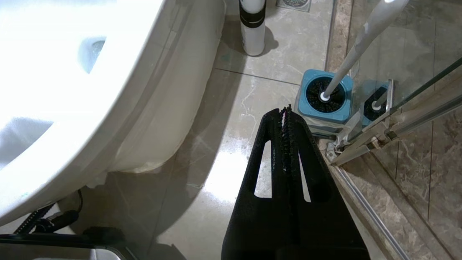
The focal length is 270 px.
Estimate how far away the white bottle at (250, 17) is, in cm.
61.9
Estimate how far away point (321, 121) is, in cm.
53.8
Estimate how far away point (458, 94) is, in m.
0.235
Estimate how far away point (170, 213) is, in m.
0.648
